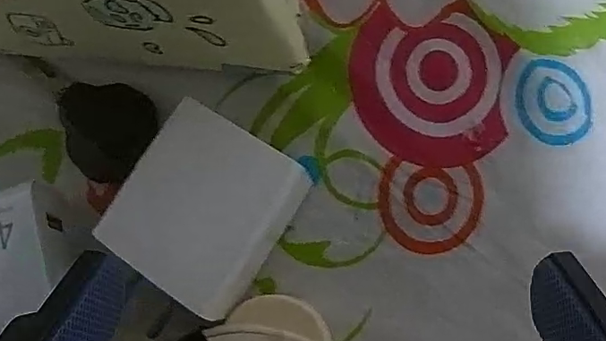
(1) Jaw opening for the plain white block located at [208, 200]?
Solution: 0.041 metres
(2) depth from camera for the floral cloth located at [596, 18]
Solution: 0.164 metres
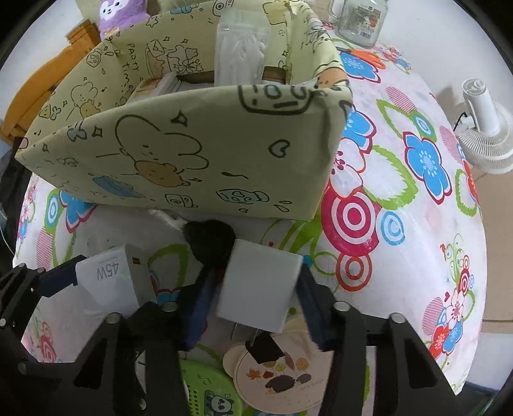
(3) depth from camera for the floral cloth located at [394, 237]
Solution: 0.126 metres
